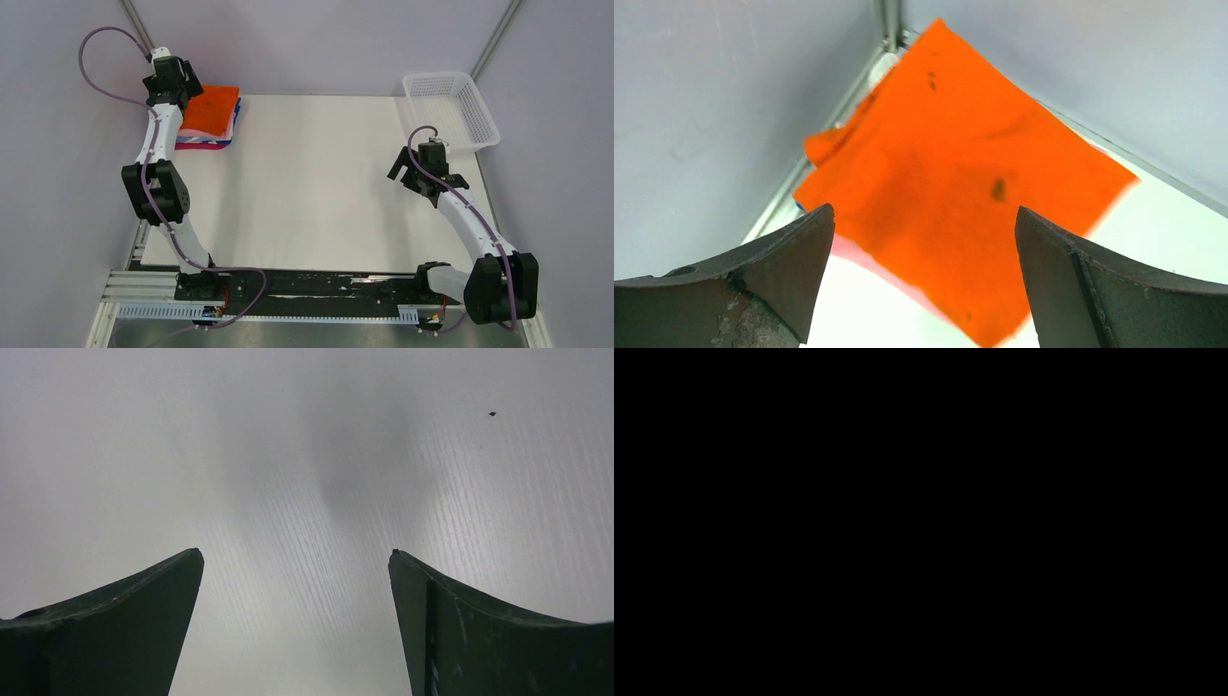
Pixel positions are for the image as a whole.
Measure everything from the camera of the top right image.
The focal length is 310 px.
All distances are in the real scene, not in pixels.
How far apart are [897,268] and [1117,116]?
0.32 metres

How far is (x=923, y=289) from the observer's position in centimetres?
26.4

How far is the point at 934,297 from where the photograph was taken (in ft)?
0.86

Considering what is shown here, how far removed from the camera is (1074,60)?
1.117 feet

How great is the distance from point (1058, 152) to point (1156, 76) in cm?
13.1

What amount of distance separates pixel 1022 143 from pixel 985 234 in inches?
3.64

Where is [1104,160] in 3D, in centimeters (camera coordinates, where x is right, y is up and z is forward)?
(15.9, 1.5, 27.7)

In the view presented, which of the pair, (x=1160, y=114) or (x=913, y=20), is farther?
(x=913, y=20)

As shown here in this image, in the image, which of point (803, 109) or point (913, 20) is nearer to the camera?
point (803, 109)

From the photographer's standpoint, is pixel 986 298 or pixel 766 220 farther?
pixel 766 220

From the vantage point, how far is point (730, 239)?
36.9cm

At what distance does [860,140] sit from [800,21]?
4.80 inches

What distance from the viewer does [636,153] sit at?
210 mm

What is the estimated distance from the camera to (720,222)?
335 mm

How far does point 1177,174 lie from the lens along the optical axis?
1.310 feet

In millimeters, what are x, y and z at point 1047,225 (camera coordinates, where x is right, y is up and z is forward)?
(45, -18, 115)

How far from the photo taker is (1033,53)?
14.28 inches
